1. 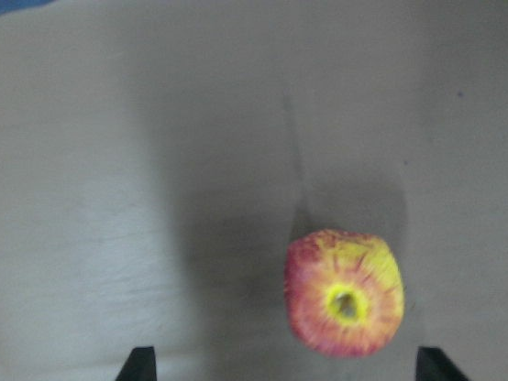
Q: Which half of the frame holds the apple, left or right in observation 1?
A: right
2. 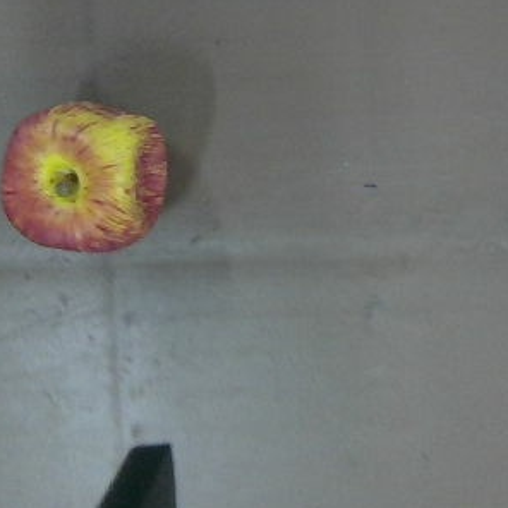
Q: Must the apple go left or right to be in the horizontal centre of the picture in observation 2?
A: right
